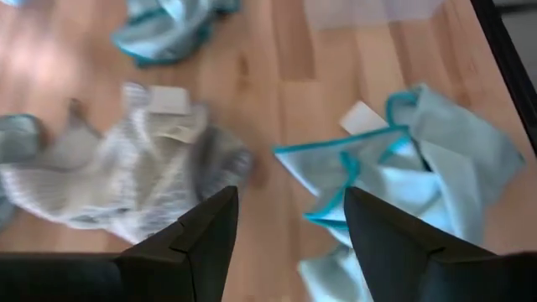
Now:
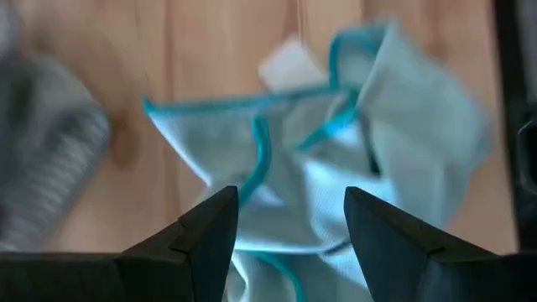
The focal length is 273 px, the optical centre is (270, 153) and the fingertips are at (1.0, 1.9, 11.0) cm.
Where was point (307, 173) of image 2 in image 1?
[383, 175]
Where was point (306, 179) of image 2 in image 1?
[383, 179]
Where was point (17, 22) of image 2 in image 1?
[208, 108]
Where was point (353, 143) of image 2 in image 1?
[410, 155]
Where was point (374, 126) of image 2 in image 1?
[423, 144]
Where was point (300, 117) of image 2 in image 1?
[372, 150]
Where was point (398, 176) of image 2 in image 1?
[443, 170]
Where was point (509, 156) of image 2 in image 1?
out of view
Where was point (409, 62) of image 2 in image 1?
[442, 109]
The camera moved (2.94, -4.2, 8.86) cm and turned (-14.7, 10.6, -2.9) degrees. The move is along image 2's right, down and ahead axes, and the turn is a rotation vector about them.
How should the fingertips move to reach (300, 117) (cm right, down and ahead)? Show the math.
In image 1: (372, 150)
Lens distortion: small
Corrected for the turn = (372, 150) rotated by (14.7, -10.6, 2.9) degrees = (322, 84)
Parallax in y = 84 − 117 = -33 px
Pixels from centre = 84 − 153 = -69 px
Depth = (focal length × move down − pixels from centre × move ahead) / parallax = (273 × (-4.2) − (-69) × 8.86) / (-33) = (-1146.6 − (-611.34)) / (-33) = -535.26 / (-33) = 16.2 cm
Right of the camera = (x − centre x) × depth / focal length = (300 − 270) × 16.2 / 273 = 1.8 cm
Down from the camera = (y − centre y) × depth / focal length = (117 − 153) × 16.2 / 273 = -2.1 cm
From the fingertips = (right, down, depth) − fingertips = (1.8, -2.1, 16.2) − (1.0, 1.9, 11.0) = (0.8, -4.0, 5.2) cm
Would closing now pinch that exact spot? no
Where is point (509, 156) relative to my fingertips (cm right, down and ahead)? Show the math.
In image 1: out of view, so can't triangulate
Depth by eye ≈ 17.7 cm
Right of the camera ≈ 15.8 cm
Down from the camera ≈ 0.2 cm
From the fingertips = (right, down, depth) − fingertips = (15.8, 0.2, 17.7) − (1.0, 1.9, 11.0) = (14.8, -1.7, 6.7) cm
Would closing now pinch that exact spot? no
